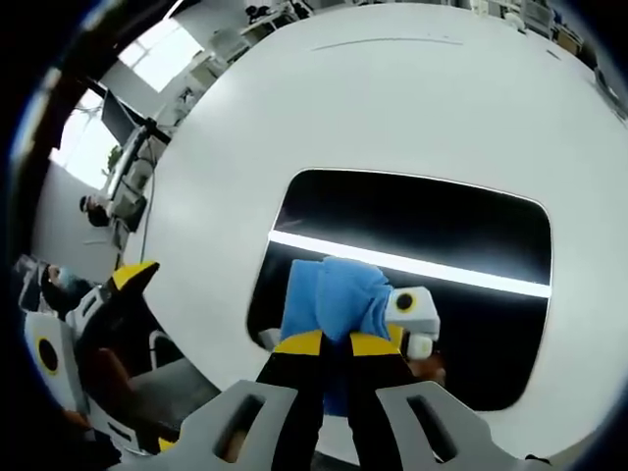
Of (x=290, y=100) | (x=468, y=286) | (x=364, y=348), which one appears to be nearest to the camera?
(x=364, y=348)

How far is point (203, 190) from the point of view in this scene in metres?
0.251

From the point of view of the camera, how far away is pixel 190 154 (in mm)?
321

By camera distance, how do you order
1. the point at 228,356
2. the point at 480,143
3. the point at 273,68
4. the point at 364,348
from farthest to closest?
the point at 273,68 > the point at 228,356 > the point at 480,143 > the point at 364,348

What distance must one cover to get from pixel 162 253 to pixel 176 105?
479.4cm

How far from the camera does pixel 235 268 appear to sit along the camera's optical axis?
0.185 metres

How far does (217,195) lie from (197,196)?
0.053 metres

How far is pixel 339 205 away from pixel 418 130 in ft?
0.347

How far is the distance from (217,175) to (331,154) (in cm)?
16.8

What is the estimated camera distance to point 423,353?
10.2 cm

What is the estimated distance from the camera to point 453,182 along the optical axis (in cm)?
13.0

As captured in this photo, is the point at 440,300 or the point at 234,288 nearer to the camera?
the point at 440,300

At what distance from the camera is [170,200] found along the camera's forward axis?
0.975 ft

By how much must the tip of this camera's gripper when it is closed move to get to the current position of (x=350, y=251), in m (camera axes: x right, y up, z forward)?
(0.006, 0.046, 0.017)

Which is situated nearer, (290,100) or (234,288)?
(234,288)

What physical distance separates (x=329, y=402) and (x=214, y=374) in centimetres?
14.7

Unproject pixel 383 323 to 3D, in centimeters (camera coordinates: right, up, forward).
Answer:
(3.2, -4.7, 10.5)

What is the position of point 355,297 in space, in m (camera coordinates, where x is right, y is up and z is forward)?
(0.016, -0.031, 0.106)

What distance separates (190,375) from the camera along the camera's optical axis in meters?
0.166

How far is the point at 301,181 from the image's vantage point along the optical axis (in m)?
0.180

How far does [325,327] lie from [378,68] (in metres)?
0.315

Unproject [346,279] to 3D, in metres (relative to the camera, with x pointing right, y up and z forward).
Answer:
(0.011, -0.021, 0.109)

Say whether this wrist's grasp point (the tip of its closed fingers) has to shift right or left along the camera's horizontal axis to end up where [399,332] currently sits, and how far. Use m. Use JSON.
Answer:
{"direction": "right", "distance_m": 0.032}

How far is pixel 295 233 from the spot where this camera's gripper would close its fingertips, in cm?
8.0

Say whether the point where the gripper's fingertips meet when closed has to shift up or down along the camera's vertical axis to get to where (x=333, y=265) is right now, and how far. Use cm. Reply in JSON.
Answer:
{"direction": "up", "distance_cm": 4.1}

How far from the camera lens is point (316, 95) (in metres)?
0.227

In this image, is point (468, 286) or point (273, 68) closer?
point (468, 286)
